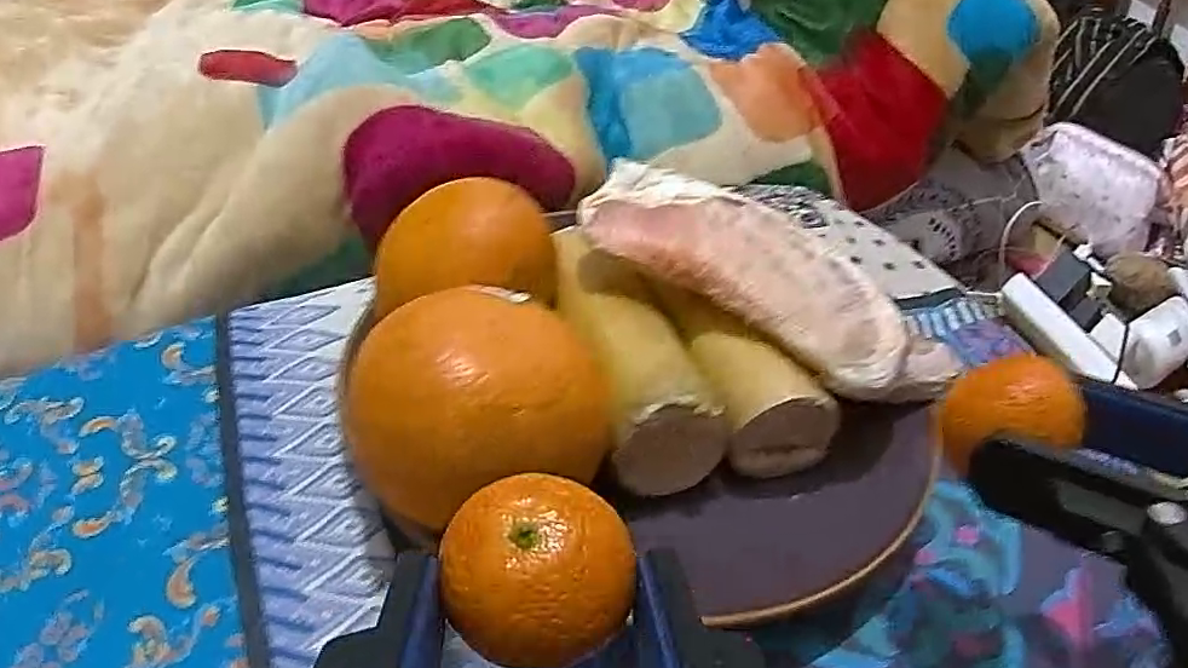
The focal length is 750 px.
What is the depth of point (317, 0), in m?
0.778
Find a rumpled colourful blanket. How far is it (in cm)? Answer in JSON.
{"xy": [323, 114], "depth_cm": 42.4}
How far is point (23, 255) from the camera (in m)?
0.384
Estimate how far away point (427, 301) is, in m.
0.182
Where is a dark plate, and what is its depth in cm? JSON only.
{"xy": [795, 559], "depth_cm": 19.1}
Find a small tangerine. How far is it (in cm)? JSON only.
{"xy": [536, 569], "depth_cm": 11.0}
